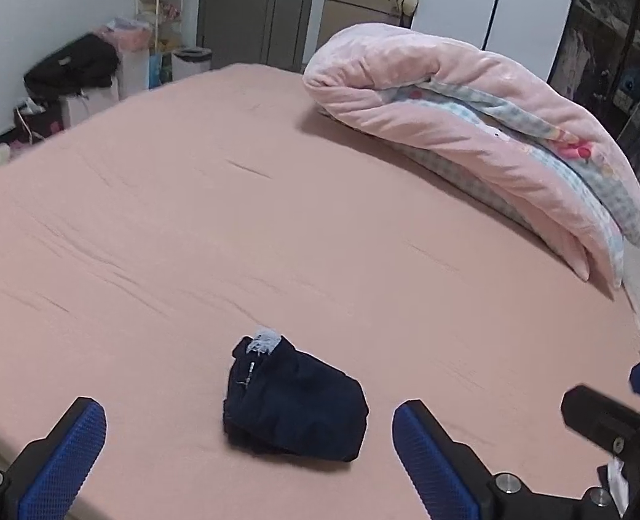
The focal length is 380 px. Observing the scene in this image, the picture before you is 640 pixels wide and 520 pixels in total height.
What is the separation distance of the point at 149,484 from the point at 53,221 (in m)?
0.429

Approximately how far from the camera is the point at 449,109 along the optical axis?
2.593 feet

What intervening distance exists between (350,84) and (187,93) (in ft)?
1.551

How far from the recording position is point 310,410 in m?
0.333

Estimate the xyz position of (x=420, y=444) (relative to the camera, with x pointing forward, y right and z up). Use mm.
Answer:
(104, 33, -55)

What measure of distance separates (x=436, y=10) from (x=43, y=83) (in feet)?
6.366

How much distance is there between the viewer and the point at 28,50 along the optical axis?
126.2 centimetres

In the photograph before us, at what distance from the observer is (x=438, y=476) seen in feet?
0.298

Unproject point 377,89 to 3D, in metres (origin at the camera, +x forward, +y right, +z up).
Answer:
(0.824, 0.149, 0.398)

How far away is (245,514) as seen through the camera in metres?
0.279

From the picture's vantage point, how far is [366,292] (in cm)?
53.9

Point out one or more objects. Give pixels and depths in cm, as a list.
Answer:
- rolled pink quilt (485,120): 78.4 cm
- garment (294,408): 33.0 cm
- bed (190,219): 55.9 cm
- black bag (74,65): 139.3 cm

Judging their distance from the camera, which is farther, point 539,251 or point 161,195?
point 539,251

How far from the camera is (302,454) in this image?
0.327 meters

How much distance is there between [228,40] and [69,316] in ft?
8.639

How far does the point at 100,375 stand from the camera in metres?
0.334

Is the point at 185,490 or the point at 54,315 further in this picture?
the point at 54,315

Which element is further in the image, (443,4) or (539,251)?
(443,4)
